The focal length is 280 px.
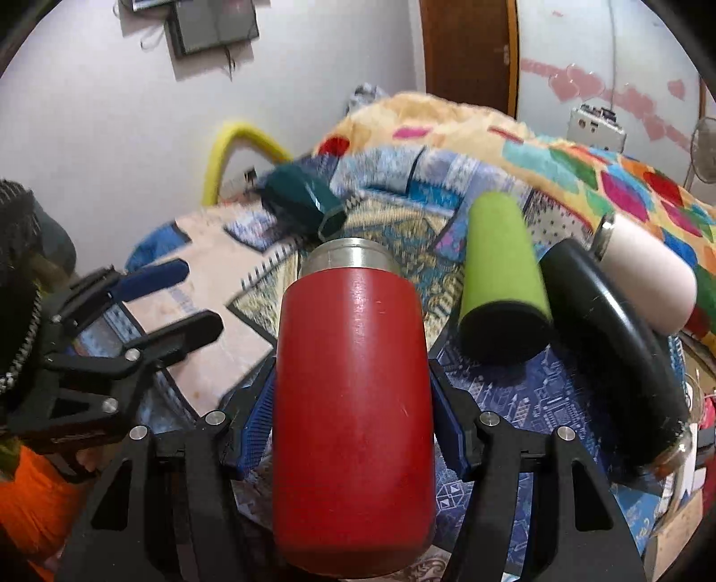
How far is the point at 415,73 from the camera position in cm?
196.2

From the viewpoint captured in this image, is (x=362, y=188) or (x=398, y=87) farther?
(x=398, y=87)

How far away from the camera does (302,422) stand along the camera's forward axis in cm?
7.6

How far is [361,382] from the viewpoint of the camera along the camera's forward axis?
7.8 cm

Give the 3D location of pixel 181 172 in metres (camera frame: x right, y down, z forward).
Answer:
(-0.719, -0.528, 0.928)

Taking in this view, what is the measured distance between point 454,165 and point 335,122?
1.419 m

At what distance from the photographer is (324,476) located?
67 mm

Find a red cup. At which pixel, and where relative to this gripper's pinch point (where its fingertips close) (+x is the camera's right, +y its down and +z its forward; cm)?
[353, 403], offset (0.0, -0.6, -5.4)

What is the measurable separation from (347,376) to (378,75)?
231.2 cm

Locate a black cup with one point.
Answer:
(613, 344)

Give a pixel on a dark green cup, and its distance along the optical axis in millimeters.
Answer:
[300,201], 269 millimeters

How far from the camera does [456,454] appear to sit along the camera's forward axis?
6.6 cm

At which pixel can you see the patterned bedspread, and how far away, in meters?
(240, 337), 0.221 meters

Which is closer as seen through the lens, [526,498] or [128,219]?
[526,498]

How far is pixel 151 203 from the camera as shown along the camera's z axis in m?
0.881

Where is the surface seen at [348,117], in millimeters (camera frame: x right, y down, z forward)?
(-6, -510, 668)

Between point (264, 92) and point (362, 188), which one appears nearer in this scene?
point (362, 188)

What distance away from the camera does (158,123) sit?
0.735m

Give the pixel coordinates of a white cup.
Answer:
[645,278]

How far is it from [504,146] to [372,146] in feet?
0.988

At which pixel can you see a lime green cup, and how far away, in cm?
(500, 278), 15.3 cm

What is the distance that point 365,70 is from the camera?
4.860ft
